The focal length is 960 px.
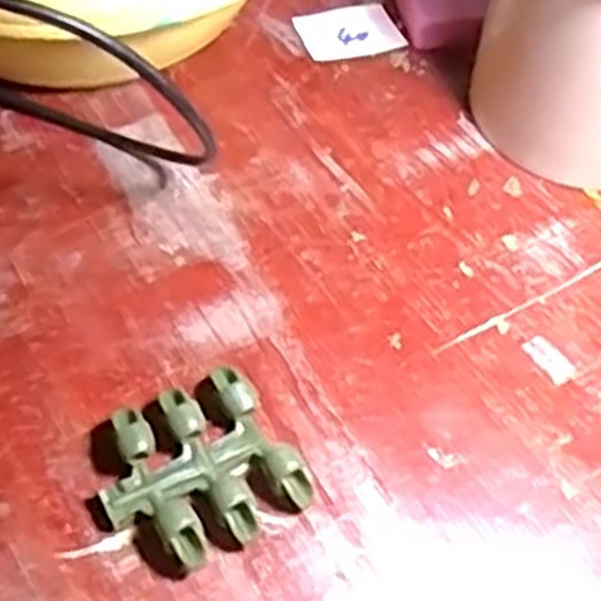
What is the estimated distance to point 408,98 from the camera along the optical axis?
45.0 centimetres

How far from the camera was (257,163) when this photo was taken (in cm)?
41.5

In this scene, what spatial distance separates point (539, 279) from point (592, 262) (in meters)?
0.024

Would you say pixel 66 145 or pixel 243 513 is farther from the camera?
pixel 66 145

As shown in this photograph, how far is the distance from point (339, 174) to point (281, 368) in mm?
101

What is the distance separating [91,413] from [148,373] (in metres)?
0.026

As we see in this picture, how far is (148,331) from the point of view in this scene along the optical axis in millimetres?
363

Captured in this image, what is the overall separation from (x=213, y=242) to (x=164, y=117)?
0.073 m

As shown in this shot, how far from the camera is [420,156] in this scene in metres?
0.431

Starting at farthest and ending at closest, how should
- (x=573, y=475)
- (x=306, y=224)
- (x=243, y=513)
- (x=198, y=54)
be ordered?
1. (x=198, y=54)
2. (x=306, y=224)
3. (x=573, y=475)
4. (x=243, y=513)

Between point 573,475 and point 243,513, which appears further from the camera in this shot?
point 573,475

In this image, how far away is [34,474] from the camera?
1.068 feet

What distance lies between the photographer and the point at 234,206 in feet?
1.320

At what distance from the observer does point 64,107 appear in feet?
1.401

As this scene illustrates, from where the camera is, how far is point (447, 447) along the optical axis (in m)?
0.354

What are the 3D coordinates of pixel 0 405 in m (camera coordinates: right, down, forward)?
(-0.107, 0.037, 0.337)

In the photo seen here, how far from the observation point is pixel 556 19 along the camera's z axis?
37.2cm

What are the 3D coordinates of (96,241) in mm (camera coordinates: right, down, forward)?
(-83, -24, 382)

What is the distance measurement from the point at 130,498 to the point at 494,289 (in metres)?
0.168

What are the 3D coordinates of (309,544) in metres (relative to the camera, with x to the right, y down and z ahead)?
(0.002, 0.079, 0.328)

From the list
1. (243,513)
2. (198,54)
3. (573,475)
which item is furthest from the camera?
(198,54)

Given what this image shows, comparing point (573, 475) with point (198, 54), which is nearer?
point (573, 475)

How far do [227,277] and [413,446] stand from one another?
0.311 ft
